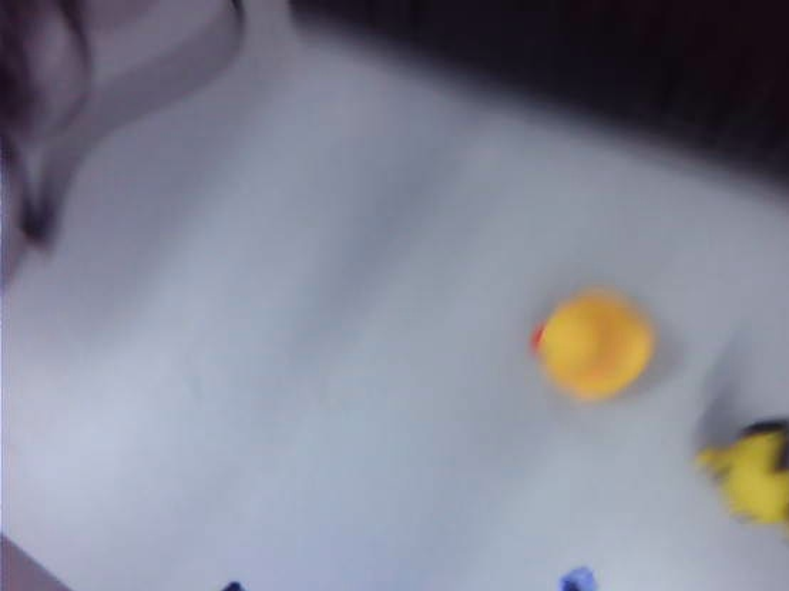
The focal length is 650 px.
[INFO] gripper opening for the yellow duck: 0.05 m
